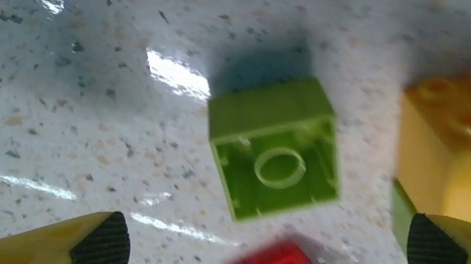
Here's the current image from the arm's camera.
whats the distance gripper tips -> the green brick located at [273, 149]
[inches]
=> 0.8
